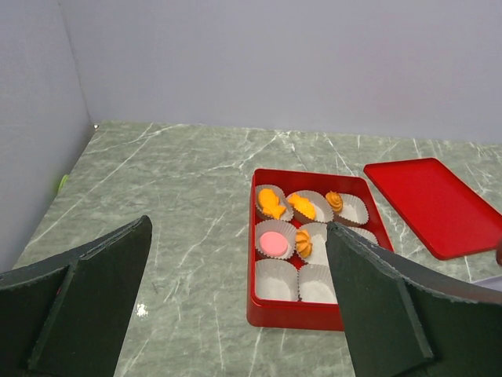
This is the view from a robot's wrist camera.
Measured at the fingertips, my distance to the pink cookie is 34 cm.
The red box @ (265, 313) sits 37 cm from the camera.
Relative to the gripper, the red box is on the right.
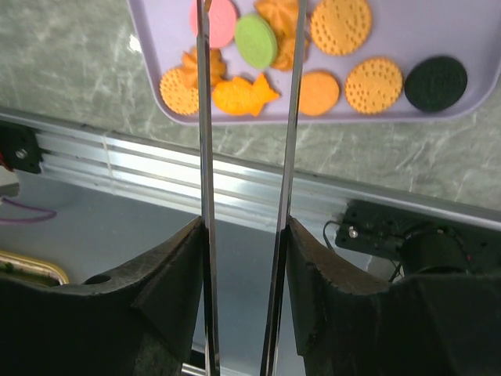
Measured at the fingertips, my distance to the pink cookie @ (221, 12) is 21 cm.
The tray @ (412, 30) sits 25 cm from the camera.
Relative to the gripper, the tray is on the right.
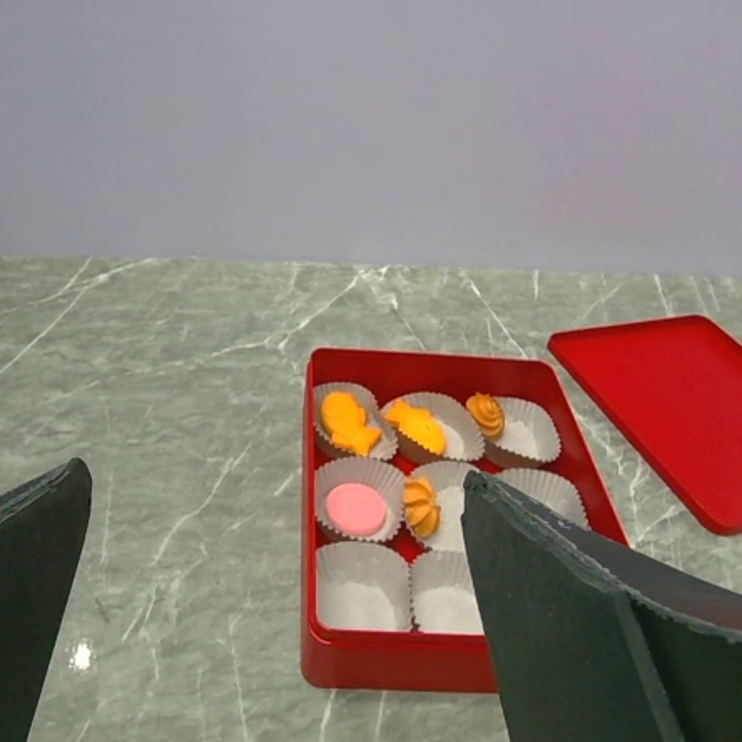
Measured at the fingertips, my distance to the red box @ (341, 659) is 25 cm.
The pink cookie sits 48 cm from the camera.
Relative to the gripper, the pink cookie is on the right.
